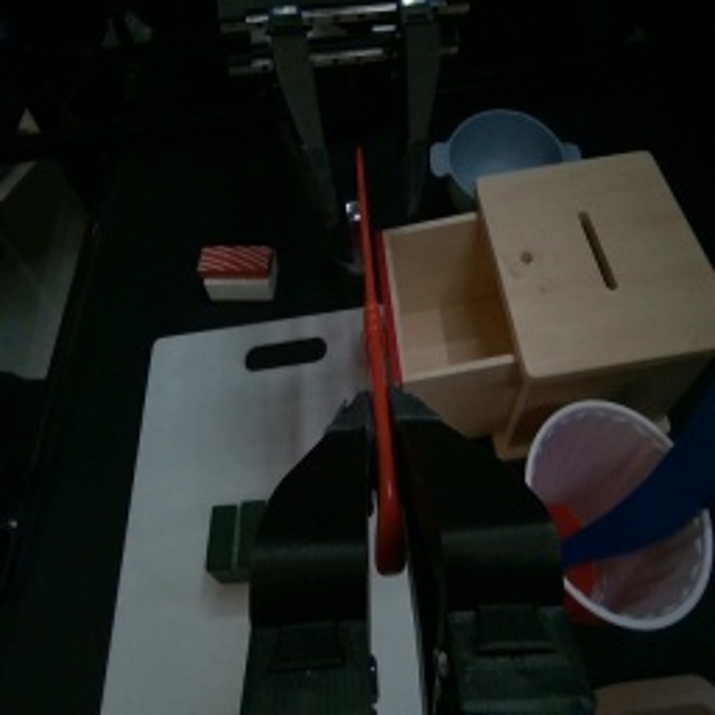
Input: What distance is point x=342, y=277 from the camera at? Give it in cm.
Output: 47.0 cm
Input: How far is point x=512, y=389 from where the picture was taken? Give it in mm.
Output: 323 mm
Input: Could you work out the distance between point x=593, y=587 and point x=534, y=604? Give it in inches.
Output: 10.6 in
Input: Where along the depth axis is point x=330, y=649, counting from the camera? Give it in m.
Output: 0.069 m
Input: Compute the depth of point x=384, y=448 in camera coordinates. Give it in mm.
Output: 110 mm
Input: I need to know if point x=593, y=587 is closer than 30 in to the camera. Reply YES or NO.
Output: YES
